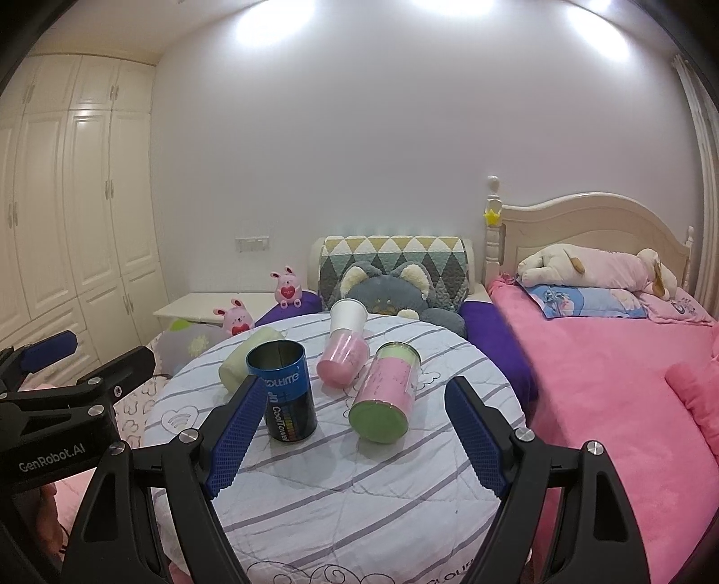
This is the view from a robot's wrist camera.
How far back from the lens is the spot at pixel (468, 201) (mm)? about 1154 mm
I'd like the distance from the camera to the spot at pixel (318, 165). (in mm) about 1244 mm
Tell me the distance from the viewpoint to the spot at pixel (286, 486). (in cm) about 23.4 cm
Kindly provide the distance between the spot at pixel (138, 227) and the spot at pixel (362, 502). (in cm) about 217.9 cm
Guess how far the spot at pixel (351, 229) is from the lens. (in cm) about 134.4 cm
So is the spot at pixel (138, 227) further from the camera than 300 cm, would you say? no
